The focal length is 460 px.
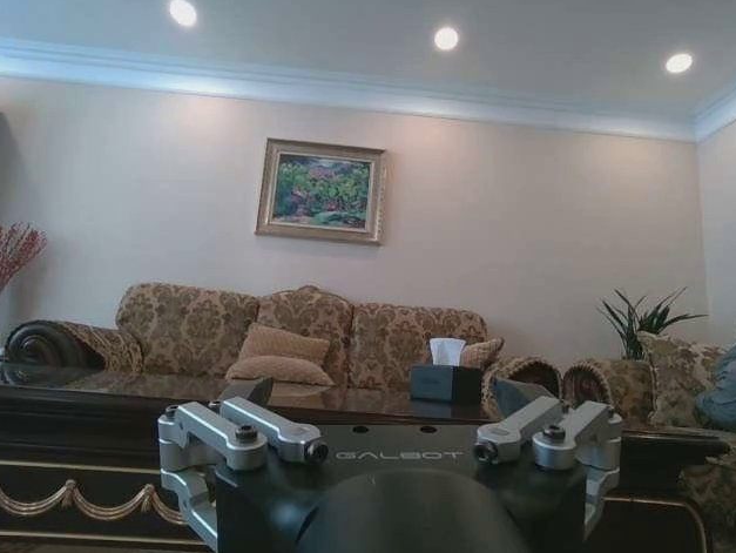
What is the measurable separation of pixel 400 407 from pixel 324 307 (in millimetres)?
1795

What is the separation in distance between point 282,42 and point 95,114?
1316mm

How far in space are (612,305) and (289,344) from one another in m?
2.059

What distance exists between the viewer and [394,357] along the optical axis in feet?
7.964

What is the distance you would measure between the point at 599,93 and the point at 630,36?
0.516 m

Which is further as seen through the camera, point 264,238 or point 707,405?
point 264,238

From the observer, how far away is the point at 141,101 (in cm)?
300.2

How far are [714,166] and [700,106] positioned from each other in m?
0.439

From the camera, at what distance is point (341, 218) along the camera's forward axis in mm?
2925

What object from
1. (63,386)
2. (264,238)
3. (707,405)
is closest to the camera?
(63,386)

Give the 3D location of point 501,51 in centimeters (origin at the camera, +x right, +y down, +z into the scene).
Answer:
(80.8, -136.2, 277.7)

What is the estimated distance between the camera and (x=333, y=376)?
2395mm

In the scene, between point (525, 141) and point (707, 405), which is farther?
point (525, 141)

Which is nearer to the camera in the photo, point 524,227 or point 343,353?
point 343,353

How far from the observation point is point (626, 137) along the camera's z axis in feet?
10.535

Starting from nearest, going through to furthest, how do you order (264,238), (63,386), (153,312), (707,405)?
(63,386) < (707,405) < (153,312) < (264,238)

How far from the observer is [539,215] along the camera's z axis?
9.963 ft

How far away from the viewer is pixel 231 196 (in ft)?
9.557

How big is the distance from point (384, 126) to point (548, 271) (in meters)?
1.443

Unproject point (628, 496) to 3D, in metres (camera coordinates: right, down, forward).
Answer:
(0.394, 0.332, 0.690)

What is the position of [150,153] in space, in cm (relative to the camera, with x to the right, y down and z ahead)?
(-140.1, -79.6, 293.3)

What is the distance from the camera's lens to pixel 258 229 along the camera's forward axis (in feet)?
9.428

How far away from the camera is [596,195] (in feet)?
10.165
